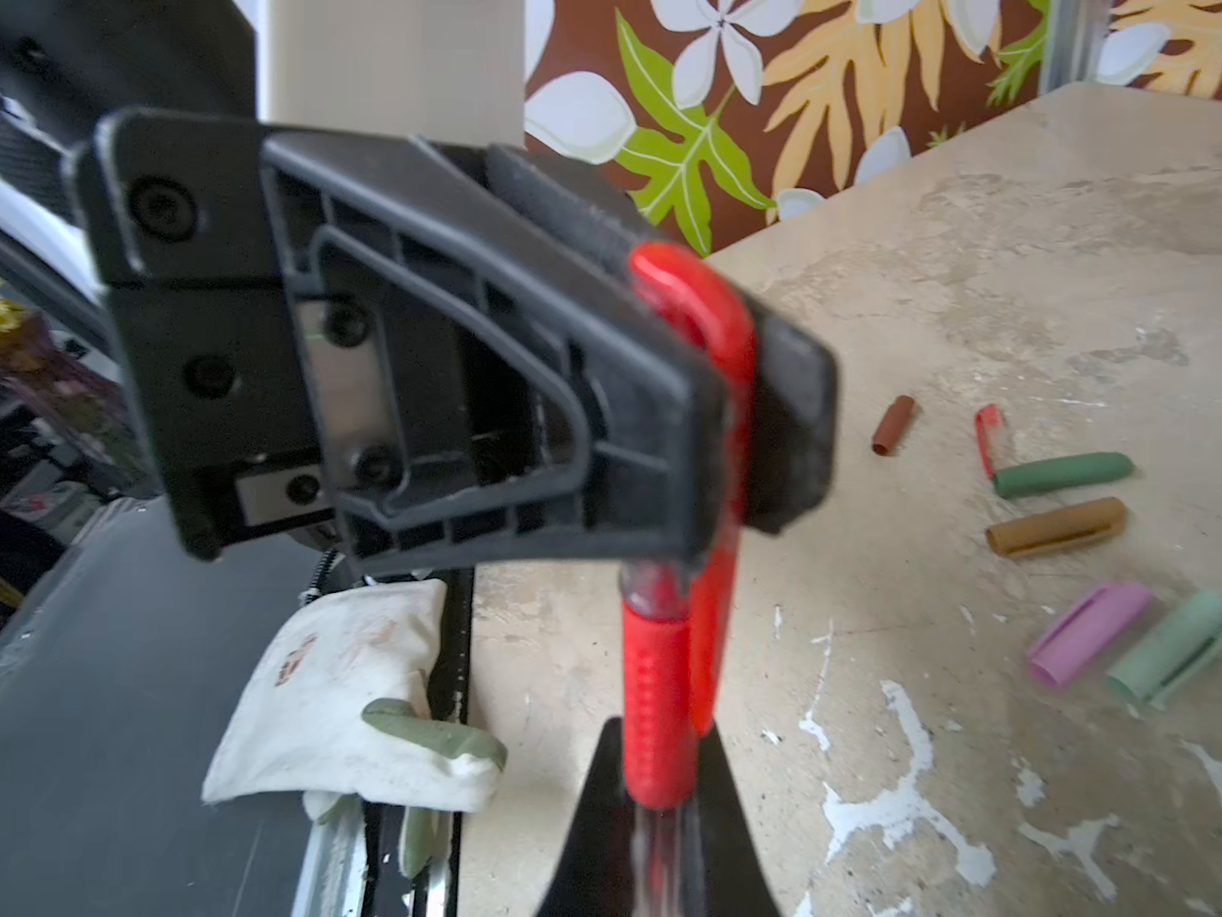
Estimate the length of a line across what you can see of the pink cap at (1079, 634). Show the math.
Physical span ≈ 5.9 cm
Edge pixels: (1036, 677), (1133, 582)
Apparent span = sqrt((1133 - 1036)^2 + (677 - 582)^2) = 136 px
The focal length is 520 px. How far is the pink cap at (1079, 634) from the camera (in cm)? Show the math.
Depth = focal length * physical span / apparent span = 520 * 5.9 / 136 = 22.6 cm
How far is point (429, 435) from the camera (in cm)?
8.6
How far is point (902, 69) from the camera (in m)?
0.55
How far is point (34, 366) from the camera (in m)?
0.57
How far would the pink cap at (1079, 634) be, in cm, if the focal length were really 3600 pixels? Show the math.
Depth = focal length * physical span / apparent span = 3600 * 5.9 / 136 = 156.2 cm
